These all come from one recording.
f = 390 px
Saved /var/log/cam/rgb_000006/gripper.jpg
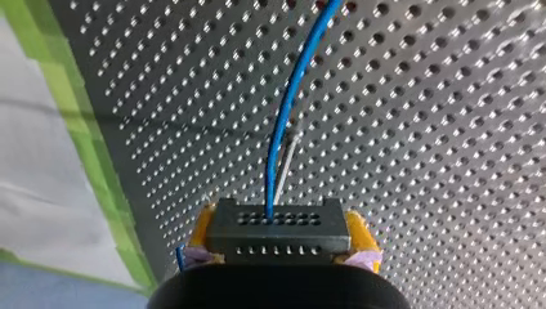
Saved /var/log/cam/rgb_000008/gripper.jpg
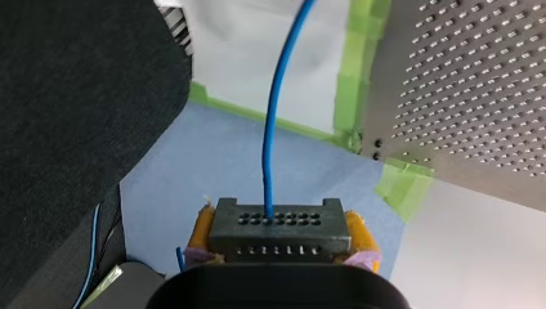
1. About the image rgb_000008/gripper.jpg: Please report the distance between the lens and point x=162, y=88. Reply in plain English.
From the lens, point x=162, y=88 is about 625 mm away.
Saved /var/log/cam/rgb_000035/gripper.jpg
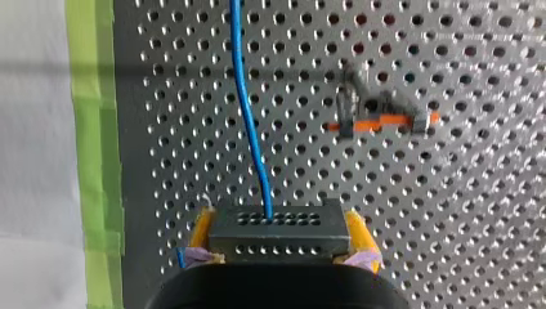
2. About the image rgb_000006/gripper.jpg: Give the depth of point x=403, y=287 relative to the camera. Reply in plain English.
The depth of point x=403, y=287 is 461 mm.
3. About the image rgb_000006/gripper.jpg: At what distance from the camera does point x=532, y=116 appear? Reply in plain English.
The distance between the lens and point x=532, y=116 is 276 mm.
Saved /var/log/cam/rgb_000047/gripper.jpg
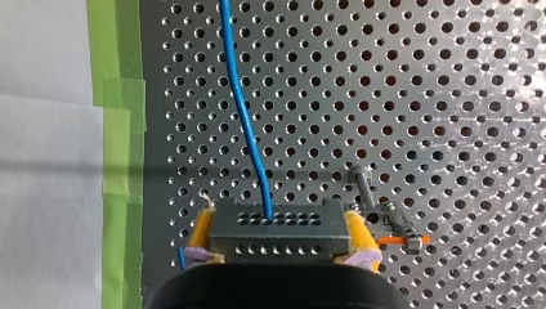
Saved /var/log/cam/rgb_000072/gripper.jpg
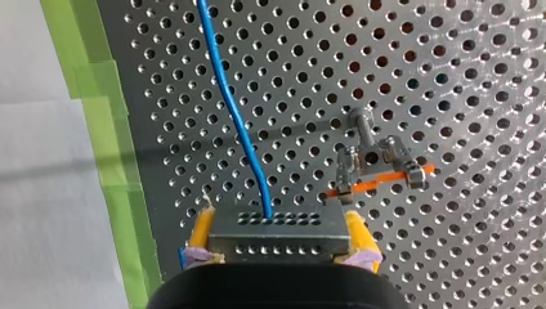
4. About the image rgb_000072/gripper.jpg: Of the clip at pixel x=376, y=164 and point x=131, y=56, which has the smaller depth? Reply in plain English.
Between the clip at pixel x=376, y=164 and point x=131, y=56, the one closer to the camera is the clip at pixel x=376, y=164.
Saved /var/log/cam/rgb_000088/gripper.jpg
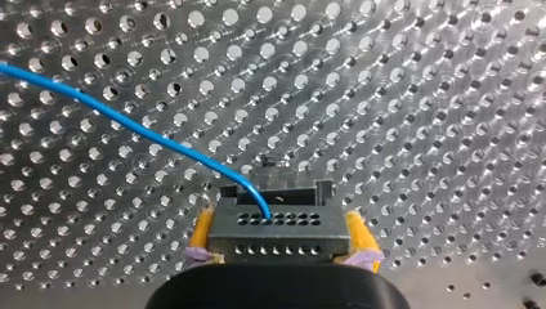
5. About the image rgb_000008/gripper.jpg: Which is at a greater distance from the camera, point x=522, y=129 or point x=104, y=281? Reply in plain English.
Out of point x=522, y=129 and point x=104, y=281, the one further from the camera is point x=104, y=281.
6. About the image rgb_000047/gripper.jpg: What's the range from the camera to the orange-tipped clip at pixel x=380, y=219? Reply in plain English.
The range from the camera to the orange-tipped clip at pixel x=380, y=219 is 211 mm.
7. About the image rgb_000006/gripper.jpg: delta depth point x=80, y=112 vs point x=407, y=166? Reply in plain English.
How much farther point x=80, y=112 is than point x=407, y=166 from the camera: 52 mm.
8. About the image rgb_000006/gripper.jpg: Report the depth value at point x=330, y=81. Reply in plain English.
Along the camera's viewing axis, point x=330, y=81 is 295 mm out.
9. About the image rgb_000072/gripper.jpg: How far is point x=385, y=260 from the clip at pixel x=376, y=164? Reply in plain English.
Point x=385, y=260 and the clip at pixel x=376, y=164 sit about 172 mm from each other.
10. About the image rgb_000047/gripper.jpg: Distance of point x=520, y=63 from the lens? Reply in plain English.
Seen from the camera, point x=520, y=63 lies at a depth of 298 mm.
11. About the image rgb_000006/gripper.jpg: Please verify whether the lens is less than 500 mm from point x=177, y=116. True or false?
True
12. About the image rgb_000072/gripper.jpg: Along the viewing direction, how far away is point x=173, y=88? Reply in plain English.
In camera coordinates, point x=173, y=88 has a depth of 326 mm.
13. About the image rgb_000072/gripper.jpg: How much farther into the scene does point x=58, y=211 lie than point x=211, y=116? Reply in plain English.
Point x=58, y=211 sits deeper in the scene than point x=211, y=116, by 58 mm.
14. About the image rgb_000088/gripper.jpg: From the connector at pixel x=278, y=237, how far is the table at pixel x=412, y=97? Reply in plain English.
From the connector at pixel x=278, y=237 to the table at pixel x=412, y=97 it is 166 mm.
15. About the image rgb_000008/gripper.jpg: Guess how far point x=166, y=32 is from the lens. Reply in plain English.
Point x=166, y=32 is at a depth of 614 mm.
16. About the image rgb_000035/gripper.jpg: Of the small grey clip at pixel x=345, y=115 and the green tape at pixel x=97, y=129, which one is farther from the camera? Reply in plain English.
Between the green tape at pixel x=97, y=129 and the small grey clip at pixel x=345, y=115, the greater distance from the camera belongs to the green tape.
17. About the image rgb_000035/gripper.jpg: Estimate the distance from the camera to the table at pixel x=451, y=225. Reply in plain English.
The z-distance from the camera to the table at pixel x=451, y=225 is 330 mm.
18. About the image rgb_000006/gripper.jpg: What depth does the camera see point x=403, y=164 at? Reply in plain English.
The image puts point x=403, y=164 at a depth of 333 mm.
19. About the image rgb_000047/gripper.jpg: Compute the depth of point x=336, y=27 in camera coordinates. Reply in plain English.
Seen from the camera, point x=336, y=27 lies at a depth of 315 mm.
